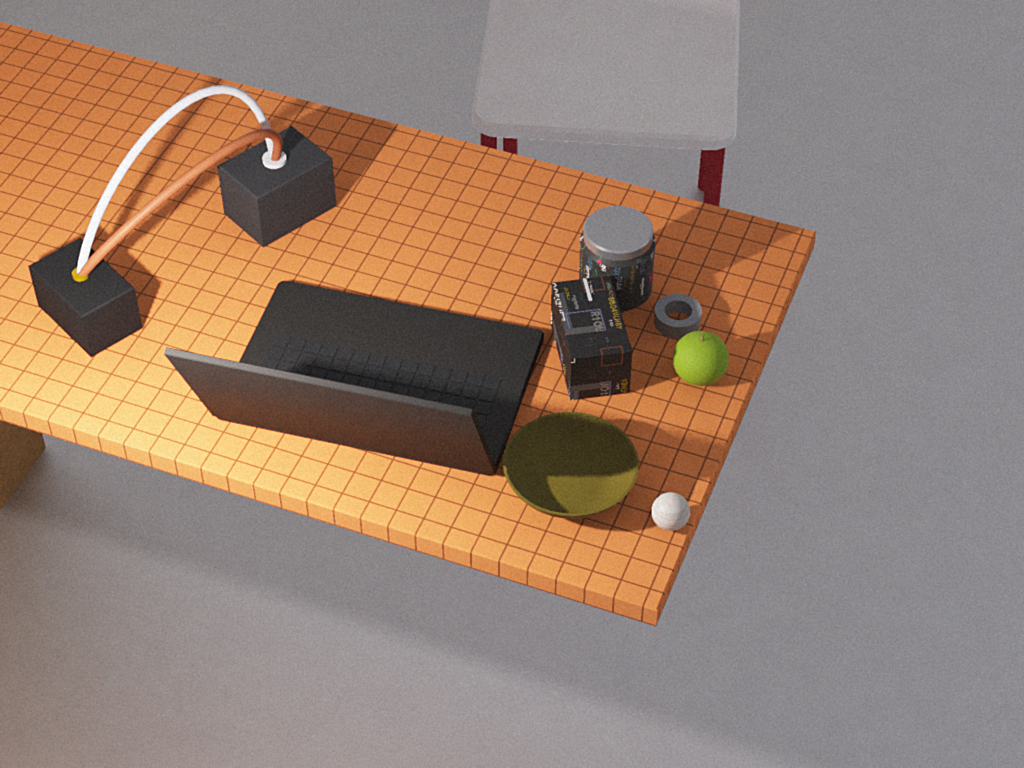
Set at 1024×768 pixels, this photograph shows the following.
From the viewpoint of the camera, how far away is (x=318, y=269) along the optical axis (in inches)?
91.24

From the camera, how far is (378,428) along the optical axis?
6.672ft

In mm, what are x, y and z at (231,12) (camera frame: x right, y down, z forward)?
(-599, -794, 4202)

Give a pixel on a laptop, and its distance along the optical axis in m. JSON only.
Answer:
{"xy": [377, 360], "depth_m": 2.200}

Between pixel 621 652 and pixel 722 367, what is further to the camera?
pixel 621 652

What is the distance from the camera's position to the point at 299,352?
7.246ft

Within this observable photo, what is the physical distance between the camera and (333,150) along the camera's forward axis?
2462mm

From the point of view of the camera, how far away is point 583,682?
3050mm

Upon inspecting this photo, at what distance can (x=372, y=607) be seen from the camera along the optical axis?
3147 millimetres

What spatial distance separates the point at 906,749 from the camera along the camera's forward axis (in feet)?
9.738

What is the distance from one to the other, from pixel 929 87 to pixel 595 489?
2211 mm

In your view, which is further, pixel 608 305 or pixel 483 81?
pixel 483 81

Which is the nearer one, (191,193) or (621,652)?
(191,193)

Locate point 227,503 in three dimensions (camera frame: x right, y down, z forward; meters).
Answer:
(-0.476, 0.200, 3.291)

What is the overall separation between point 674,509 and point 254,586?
1304 millimetres

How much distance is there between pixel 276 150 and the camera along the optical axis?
2.296 m

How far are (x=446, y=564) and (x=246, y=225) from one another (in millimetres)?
1008

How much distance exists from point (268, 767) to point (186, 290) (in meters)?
0.946
